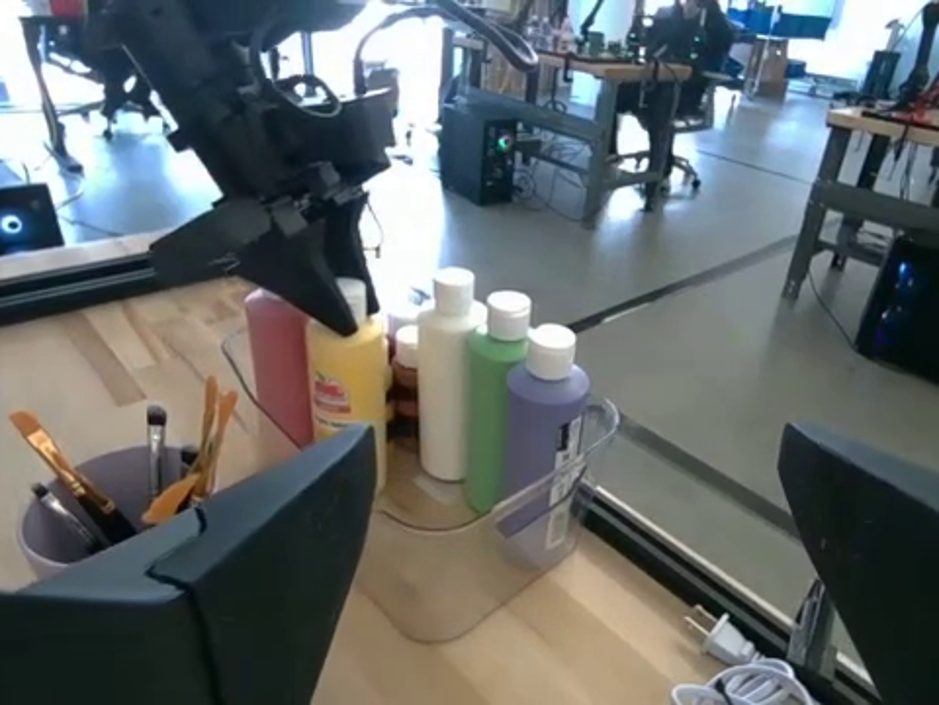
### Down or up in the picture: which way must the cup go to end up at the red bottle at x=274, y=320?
up

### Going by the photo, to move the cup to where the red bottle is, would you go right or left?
right

